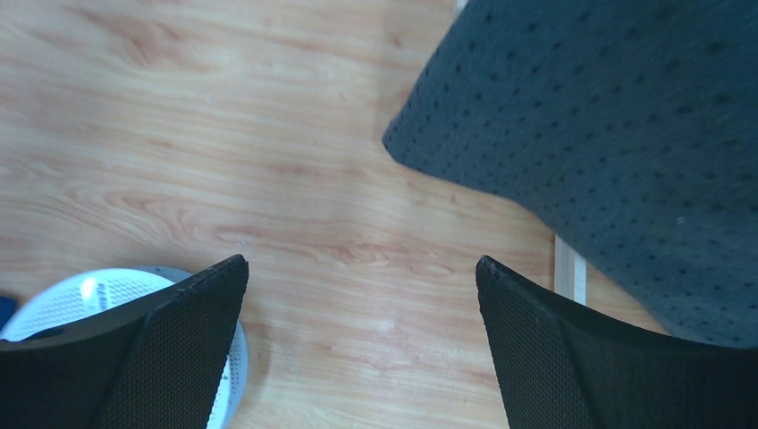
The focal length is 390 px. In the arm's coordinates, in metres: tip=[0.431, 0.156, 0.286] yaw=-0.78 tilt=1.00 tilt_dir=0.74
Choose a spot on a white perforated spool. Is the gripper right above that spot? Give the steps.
White perforated spool: at (90, 292)
Where the gripper would land: (350, 264)
Error right in the picture ~ -0.225 m
Error up in the picture ~ -0.027 m
Picture right, in the arm's axes = (cos(yaw), sin(yaw)) = (cos(-0.78), sin(-0.78)) = (0.711, -0.703)
Picture up, in the arm's axes = (-sin(yaw), cos(yaw)) = (0.703, 0.711)
Move = error right * picture right + error up * picture up = -0.225 * (0.711, -0.703) + (-0.027) * (0.703, 0.711) = (-0.179, 0.139) m
New position = tip + move = (0.431, 0.156) + (-0.179, 0.139) = (0.252, 0.295) m
Distance to move = sqrt((-0.179)**2 + 0.139**2) = 0.227 m
Lined up (within 0.02 m)? 0.227 >= 0.02, so no
